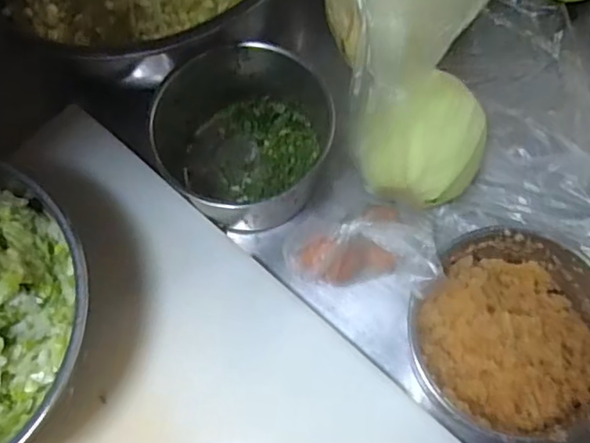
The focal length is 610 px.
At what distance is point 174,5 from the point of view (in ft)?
1.869

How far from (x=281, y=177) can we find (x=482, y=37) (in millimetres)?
261

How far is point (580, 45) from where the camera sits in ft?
2.026

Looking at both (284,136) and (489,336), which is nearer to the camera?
(489,336)

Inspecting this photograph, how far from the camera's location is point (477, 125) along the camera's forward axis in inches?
19.90

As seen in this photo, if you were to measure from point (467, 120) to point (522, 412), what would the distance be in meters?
0.229

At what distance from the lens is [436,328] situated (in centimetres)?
46.1

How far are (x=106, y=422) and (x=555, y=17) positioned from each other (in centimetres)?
57.4

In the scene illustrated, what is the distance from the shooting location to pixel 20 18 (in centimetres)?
60.0

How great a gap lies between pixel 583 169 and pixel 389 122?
0.566 feet

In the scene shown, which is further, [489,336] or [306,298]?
[306,298]

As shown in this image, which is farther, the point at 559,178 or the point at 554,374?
the point at 559,178

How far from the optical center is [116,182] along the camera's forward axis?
1.836 feet

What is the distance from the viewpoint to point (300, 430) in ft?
1.630

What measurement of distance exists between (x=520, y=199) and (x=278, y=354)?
260 mm

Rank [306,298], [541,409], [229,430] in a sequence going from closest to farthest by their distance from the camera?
[541,409] < [229,430] < [306,298]

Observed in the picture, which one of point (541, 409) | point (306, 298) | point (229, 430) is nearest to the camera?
point (541, 409)

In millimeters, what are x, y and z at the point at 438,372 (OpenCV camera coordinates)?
(107, 112, 450)

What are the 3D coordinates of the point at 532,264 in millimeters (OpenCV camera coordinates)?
(192, 34, 490)

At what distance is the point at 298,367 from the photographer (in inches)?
20.07

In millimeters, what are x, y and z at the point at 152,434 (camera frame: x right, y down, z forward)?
(-115, 173, 491)

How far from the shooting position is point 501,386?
43.8cm

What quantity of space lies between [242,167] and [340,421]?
0.817 feet
